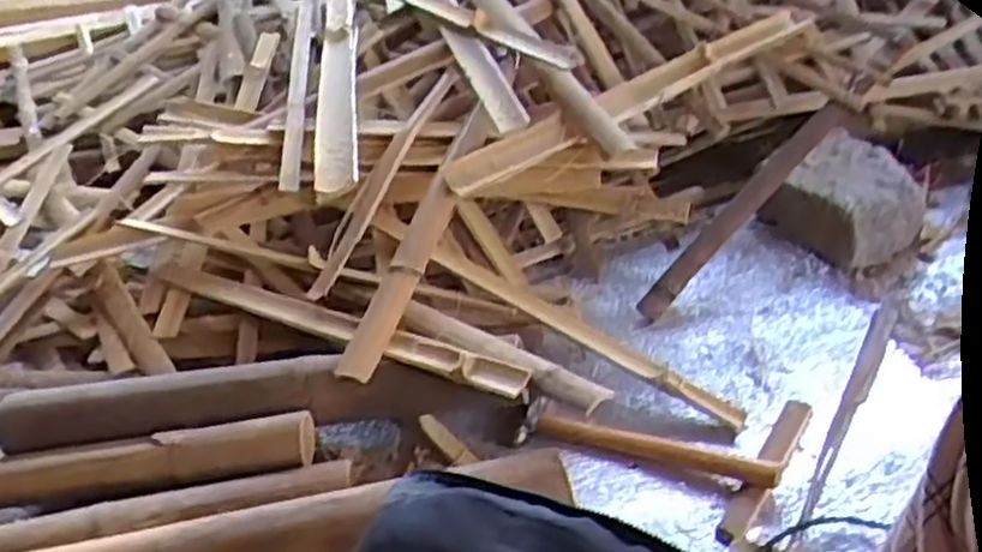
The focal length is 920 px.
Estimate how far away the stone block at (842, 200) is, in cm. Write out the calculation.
Opposite edges: (798, 164), (901, 251)
True span: about 16.6 cm
Span in the image = sqrt((901 - 798)^2 + (251 - 164)^2) = 135 px
Distance = focal length * true span / span in the image = 920 * 16.6 / 135 = 113.1 cm
